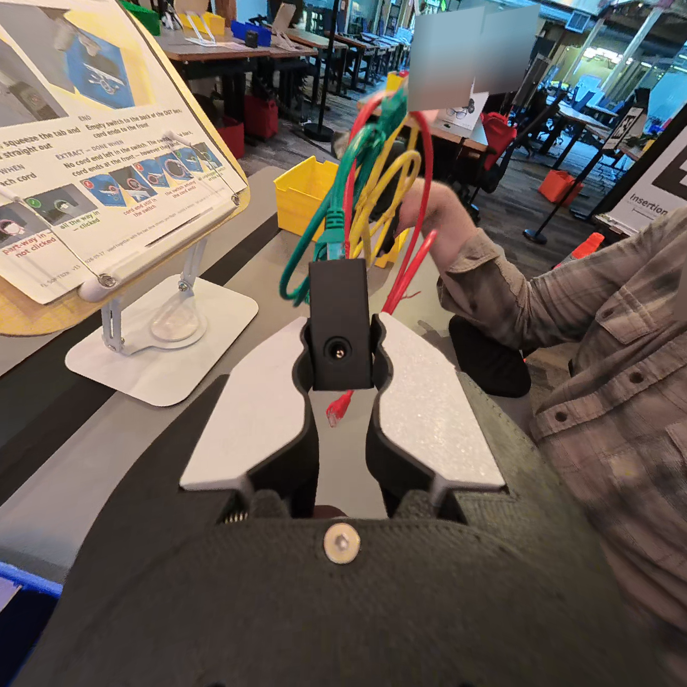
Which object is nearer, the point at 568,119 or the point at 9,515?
the point at 9,515

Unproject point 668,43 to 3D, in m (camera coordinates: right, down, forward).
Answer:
(5.232, -4.828, 4.639)

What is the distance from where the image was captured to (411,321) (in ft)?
1.835

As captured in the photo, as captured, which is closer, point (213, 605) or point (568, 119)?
point (213, 605)

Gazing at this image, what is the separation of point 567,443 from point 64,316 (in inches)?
21.62

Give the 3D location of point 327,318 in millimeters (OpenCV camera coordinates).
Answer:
(-6, -10, 115)

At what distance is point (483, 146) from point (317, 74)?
371.6cm

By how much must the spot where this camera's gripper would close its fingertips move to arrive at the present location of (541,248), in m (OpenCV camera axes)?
(1.950, -0.929, 2.696)

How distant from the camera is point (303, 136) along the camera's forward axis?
341.4cm

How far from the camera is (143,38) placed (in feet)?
1.054

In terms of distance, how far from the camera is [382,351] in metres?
0.102

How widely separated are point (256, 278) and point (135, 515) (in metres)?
0.526

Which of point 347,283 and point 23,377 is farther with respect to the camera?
point 23,377

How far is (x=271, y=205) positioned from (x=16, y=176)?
56.5 cm

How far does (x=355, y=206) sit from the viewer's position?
6.65 inches

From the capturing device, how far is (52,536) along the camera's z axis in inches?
10.35

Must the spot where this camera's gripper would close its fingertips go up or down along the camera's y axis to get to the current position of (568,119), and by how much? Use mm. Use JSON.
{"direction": "up", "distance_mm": 3136}

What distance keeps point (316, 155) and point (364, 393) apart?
343.9 centimetres

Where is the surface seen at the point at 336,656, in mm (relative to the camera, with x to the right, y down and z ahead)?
(-1, 41, 38)

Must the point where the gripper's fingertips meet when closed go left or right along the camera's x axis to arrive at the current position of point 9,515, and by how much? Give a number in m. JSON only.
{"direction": "left", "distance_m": 0.308}

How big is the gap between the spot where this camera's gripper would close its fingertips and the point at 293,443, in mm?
82

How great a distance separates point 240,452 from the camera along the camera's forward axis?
2.69 inches

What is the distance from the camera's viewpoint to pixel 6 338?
0.371 metres

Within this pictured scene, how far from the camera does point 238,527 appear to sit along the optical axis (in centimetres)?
5.1

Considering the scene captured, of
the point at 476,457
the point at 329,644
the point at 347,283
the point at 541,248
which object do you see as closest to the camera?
the point at 329,644

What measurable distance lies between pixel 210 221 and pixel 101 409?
255 mm

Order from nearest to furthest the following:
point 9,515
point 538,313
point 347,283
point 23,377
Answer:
point 347,283 < point 9,515 < point 23,377 < point 538,313
